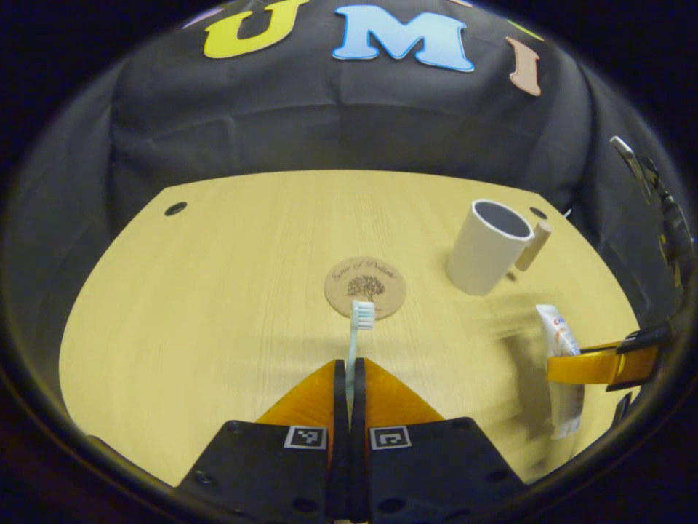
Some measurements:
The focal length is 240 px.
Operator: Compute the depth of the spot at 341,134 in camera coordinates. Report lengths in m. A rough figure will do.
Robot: 0.58 m
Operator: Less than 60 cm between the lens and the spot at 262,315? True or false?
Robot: true
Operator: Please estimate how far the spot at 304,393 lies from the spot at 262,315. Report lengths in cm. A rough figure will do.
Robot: 15 cm
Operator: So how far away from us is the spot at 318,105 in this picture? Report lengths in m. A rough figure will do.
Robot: 0.52 m
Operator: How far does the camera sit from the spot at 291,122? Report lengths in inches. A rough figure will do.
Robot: 22 in
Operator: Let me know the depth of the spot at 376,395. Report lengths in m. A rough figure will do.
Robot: 0.10 m
